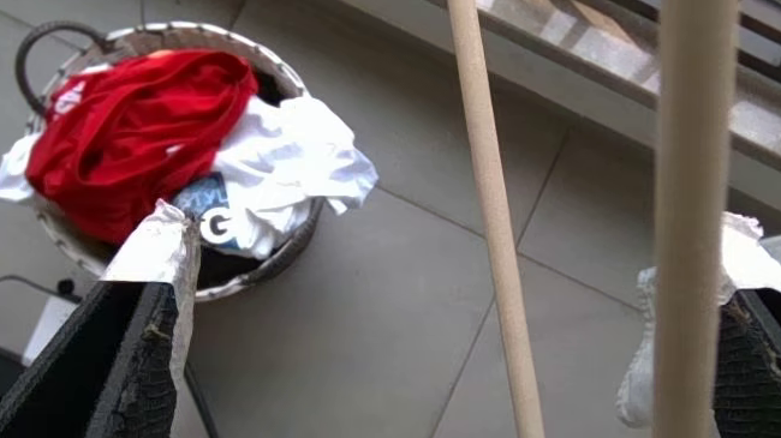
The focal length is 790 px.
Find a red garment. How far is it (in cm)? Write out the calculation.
Pixel: (145, 114)
Endpoints: (48, 198), (226, 53)
Size in the image = √((226 − 48)² + (198 − 53)²) = 230 px
Actual size ≈ 27.3 cm
Depth = focal length × actual size ÷ size in the image = 790 × 27.3 ÷ 230 = 93.8 cm
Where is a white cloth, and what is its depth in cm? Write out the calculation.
Pixel: (290, 159)
Endpoints: (227, 194), (349, 129)
Size in the image = √((349 − 227)² + (194 − 129)²) = 138 px
Actual size ≈ 17.2 cm
Depth = focal length × actual size ÷ size in the image = 790 × 17.2 ÷ 138 = 98.5 cm
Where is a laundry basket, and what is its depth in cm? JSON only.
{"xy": [231, 273], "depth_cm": 99.1}
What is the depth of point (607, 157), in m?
1.35
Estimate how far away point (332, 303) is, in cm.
131.6
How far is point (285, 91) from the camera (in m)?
1.05
